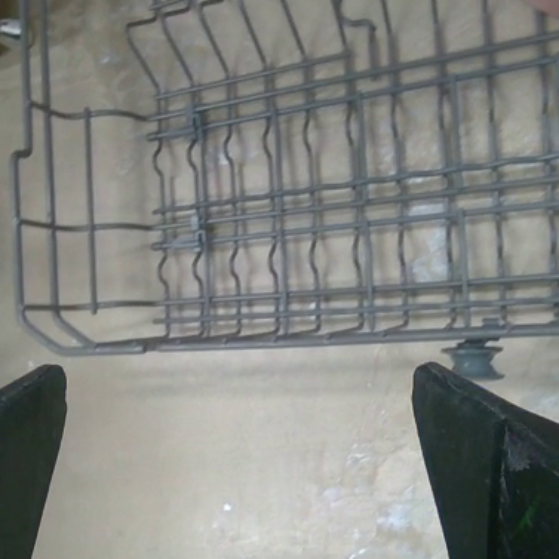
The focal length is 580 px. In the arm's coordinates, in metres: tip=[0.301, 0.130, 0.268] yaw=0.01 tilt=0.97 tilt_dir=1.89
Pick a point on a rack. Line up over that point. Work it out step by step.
Rack: at (381, 174)
Spot straight below the gripper: (392, 344)
Error right in the picture ~ -0.010 m
Error up in the picture ~ 0.111 m
Picture right, in the arm's axes = (cos(yaw), sin(yaw)) = (cos(0.01), sin(0.01)) = (1.000, 0.010)
Picture up, in the arm's axes = (-sin(yaw), cos(yaw)) = (-0.010, 1.000)
Move = error right * picture right + error up * picture up = -0.010 * (1.000, 0.010) + 0.111 * (-0.010, 1.000) = (-0.011, 0.111) m
Target = tip + move = (0.301, 0.130) + (-0.011, 0.111) = (0.290, 0.241) m
Length of the move = sqrt((-0.011)**2 + 0.111**2) = 0.112 m
Lined up before the move (within 0.02 m)? 0.112 >= 0.02, so no
